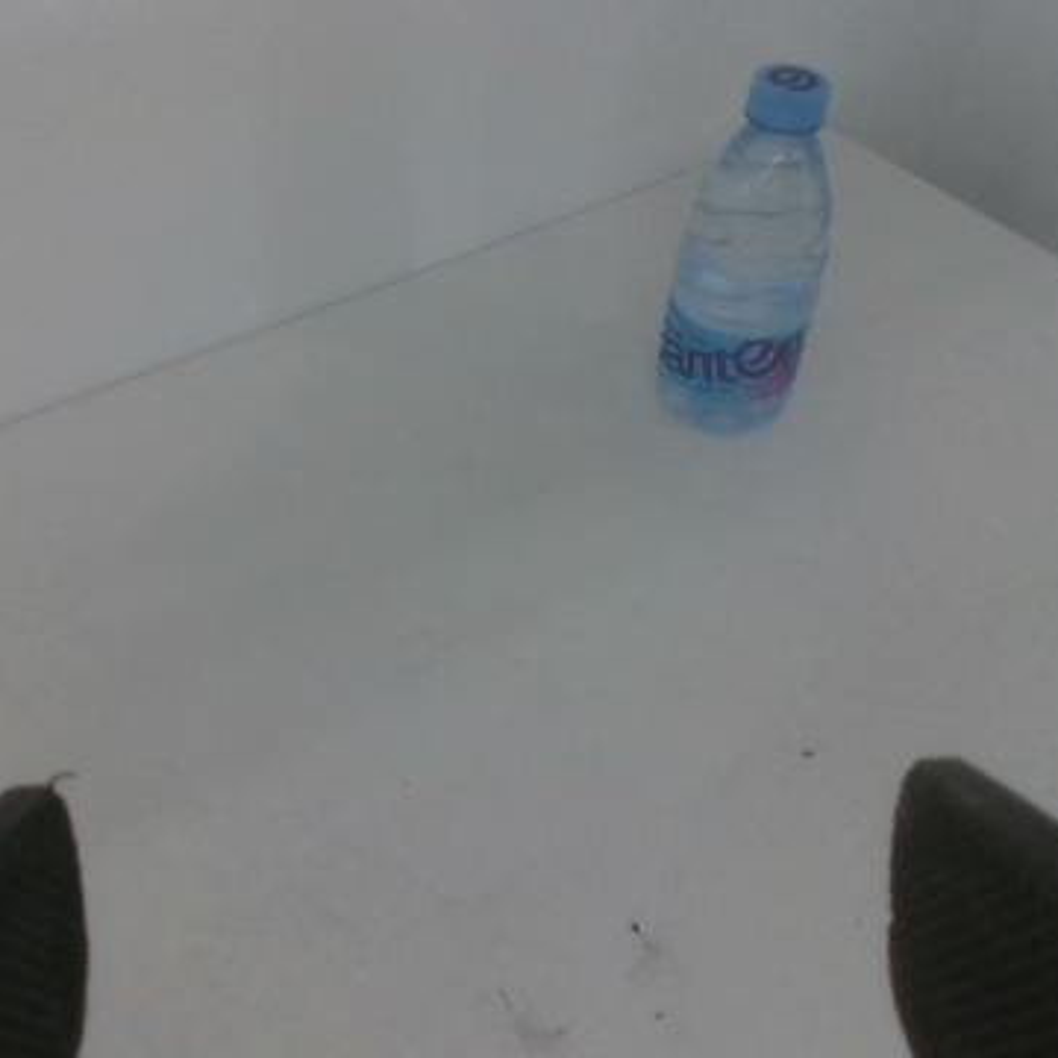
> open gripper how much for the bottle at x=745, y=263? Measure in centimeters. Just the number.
6.1
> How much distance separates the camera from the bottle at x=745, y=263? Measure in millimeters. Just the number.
555
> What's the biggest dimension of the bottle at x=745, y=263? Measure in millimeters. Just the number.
166
